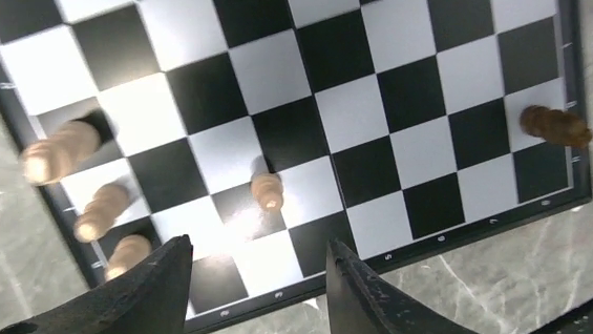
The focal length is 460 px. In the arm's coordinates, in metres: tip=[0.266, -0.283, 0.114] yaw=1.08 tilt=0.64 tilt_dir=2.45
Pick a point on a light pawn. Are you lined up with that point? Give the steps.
Light pawn: pixel (266, 190)
Spot straight below the gripper: (241, 187)
Gap right in the image ≈ 0.010 m
Gap up in the image ≈ 0.003 m
Image right, in the arm's axes = (cos(yaw), sin(yaw)) = (cos(1.08), sin(1.08)) = (0.471, 0.882)
Image up, in the arm's axes = (-sin(yaw), cos(yaw)) = (-0.882, 0.471)
Move = gap right × image right + gap up × image up = 0.010 × (0.471, 0.882) + 0.003 × (-0.882, 0.471) = (0.002, 0.010) m
Target = tip + move = (0.266, -0.283) + (0.002, 0.010) = (0.268, -0.273) m
Length of the move = √(0.002² + 0.010²) = 0.010 m
Lined up (within 0.02 m)? 0.010 < 0.02, so yes
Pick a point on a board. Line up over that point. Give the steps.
Board: pixel (357, 67)
Spot straight below the gripper: (241, 187)
Gap right in the image ≈ 0.056 m
Gap up in the image ≈ 0.059 m
Image right, in the arm's axes = (cos(yaw), sin(yaw)) = (cos(1.08), sin(1.08)) = (0.471, 0.882)
Image up, in the arm's axes = (-sin(yaw), cos(yaw)) = (-0.882, 0.471)
Move = gap right × image right + gap up × image up = 0.056 × (0.471, 0.882) + 0.059 × (-0.882, 0.471) = (-0.026, 0.077) m
Target = tip + move = (0.266, -0.283) + (-0.026, 0.077) = (0.240, -0.206) m
Length of the move = √((-0.026)² + 0.077²) = 0.081 m
Already lined up (within 0.02 m)? 0.081 ≥ 0.02, so no
